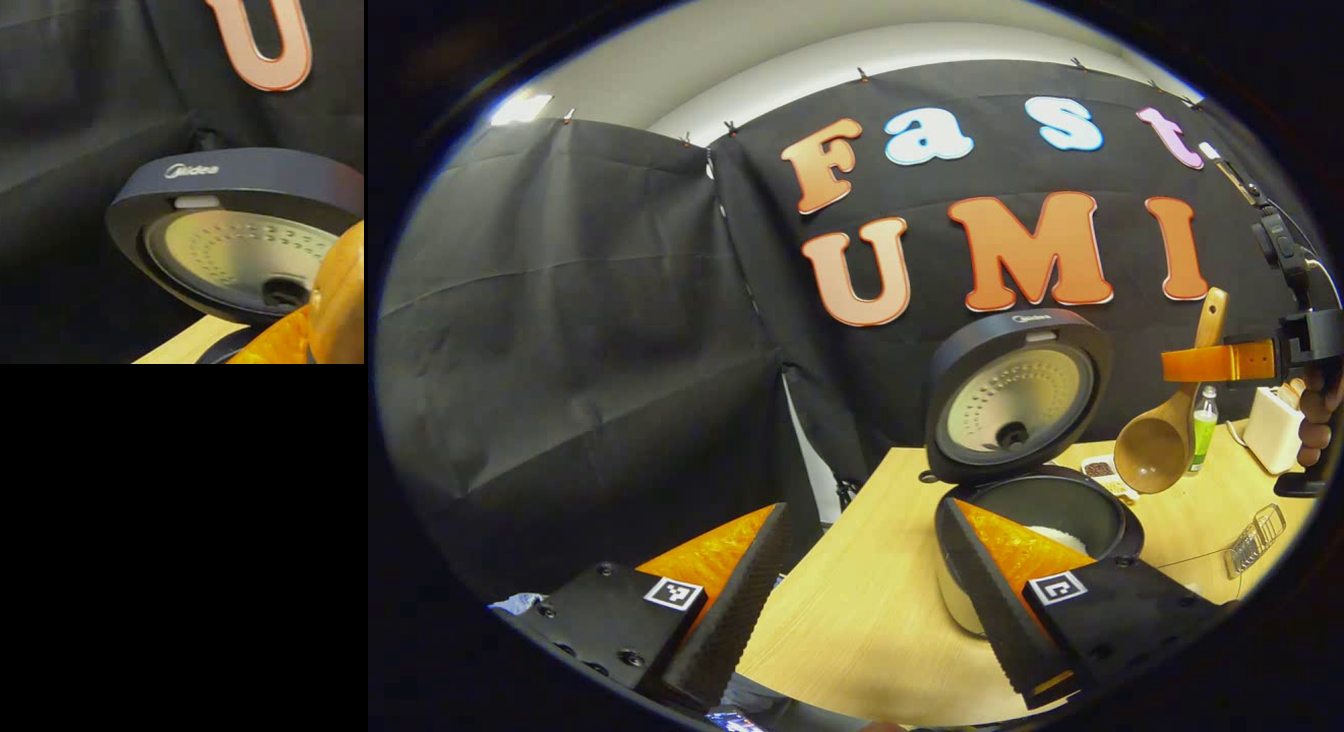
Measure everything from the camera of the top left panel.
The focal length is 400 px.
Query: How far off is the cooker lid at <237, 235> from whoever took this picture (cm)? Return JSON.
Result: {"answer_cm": 27.5}
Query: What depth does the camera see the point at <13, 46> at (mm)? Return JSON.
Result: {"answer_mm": 953}
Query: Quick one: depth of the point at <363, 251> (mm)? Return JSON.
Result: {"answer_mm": 75}
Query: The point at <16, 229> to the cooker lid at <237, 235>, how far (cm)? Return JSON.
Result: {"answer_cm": 83.2}
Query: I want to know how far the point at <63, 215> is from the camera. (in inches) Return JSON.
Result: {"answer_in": 40.1}
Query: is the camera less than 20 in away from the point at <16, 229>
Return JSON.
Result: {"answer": false}
